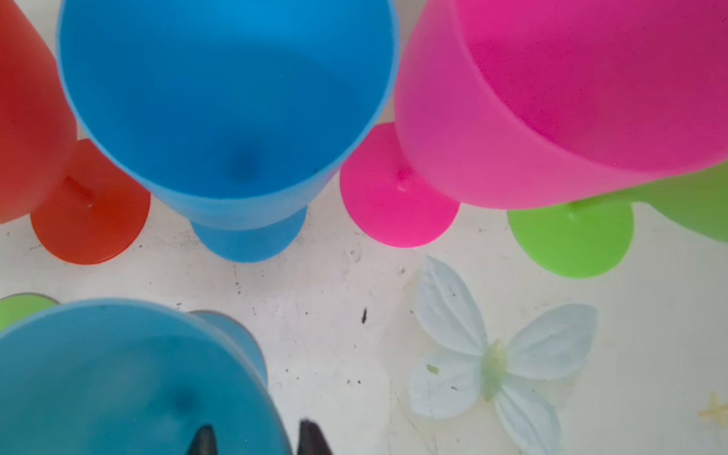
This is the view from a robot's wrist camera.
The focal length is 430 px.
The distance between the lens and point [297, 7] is 13.4 cm.
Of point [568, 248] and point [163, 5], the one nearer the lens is point [163, 5].
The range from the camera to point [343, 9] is 12.4 cm.
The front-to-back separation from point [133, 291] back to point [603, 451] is 5.1 cm.
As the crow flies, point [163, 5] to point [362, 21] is 6.2 cm.
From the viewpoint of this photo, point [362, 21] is 11.9 cm away.
